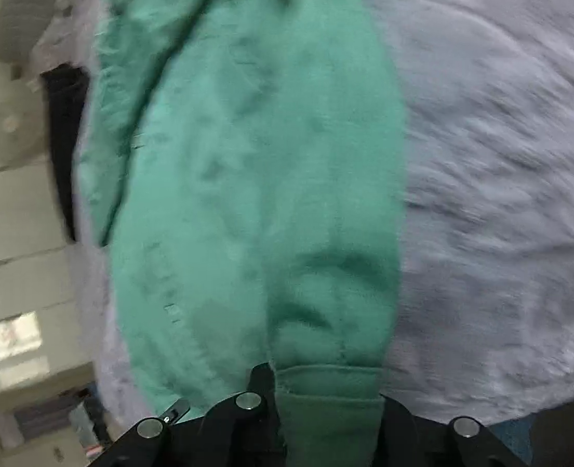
Q: Is it the case that pixel [79, 35] lies farther from the camera than pixel [65, 318]? Write 1 for yes and 0 for no.
A: 0
Q: Pixel [124, 81] vs pixel [83, 242]: is the first one nearer the camera? Write 1 for yes and 0 for no.
A: 1
Q: Pixel [89, 254] is it farther from camera than pixel [570, 167]? Write 1 for yes and 0 for no.
A: 1
Q: Looking at this photo, what's the depth of pixel [36, 279], in m? Digits only.
A: 1.552
Q: How far is pixel [79, 35] located from pixel [570, 167], in m? Digits only.
A: 1.144
